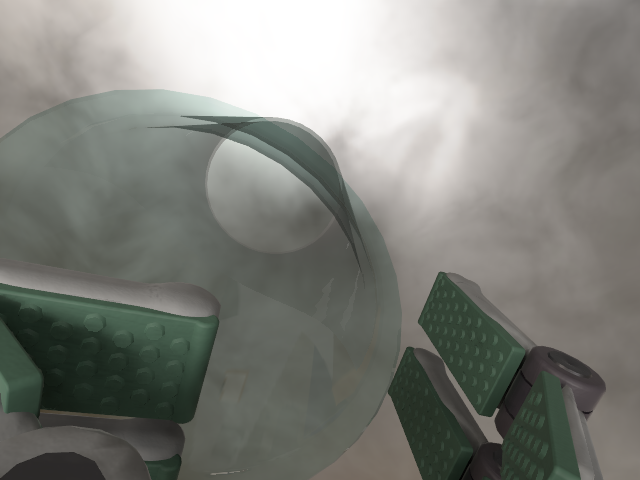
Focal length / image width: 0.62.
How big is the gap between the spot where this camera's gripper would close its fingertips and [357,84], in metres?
0.14

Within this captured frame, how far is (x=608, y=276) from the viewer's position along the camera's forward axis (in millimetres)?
249

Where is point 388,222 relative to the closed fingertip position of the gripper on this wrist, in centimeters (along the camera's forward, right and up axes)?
(11.4, 5.0, 3.5)

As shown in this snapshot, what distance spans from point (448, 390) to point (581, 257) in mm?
175

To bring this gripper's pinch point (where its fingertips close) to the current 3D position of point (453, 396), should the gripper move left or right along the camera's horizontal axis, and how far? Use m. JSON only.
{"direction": "right", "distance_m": 0.049}

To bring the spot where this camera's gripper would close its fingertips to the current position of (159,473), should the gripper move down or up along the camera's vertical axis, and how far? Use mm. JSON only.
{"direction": "down", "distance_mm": 17}

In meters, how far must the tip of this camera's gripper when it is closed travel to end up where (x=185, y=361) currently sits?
0.06

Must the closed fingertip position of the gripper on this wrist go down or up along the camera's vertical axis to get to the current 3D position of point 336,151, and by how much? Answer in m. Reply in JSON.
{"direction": "up", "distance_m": 0.074}

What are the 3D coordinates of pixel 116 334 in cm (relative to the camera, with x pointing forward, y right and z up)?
(6.1, -3.1, -1.4)

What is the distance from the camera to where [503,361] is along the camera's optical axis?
0.10 meters

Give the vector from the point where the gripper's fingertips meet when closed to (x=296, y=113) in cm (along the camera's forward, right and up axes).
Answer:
(9.7, -0.4, 9.4)

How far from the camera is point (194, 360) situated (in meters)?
0.07

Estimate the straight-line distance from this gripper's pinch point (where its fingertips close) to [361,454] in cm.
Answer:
21.3

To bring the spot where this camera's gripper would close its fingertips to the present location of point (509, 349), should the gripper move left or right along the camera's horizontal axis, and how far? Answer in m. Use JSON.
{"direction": "right", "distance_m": 0.053}

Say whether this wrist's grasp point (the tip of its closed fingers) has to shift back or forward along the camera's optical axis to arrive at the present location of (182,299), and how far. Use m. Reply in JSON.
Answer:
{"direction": "back", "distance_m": 0.061}

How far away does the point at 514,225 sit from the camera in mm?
240

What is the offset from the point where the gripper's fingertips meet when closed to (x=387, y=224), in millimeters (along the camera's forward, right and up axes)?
(114, 49, 34)

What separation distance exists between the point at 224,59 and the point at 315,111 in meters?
0.06

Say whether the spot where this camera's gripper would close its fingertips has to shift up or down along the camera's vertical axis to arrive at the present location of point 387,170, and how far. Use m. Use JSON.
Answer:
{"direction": "up", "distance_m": 0.064}

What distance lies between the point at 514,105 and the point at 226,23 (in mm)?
160
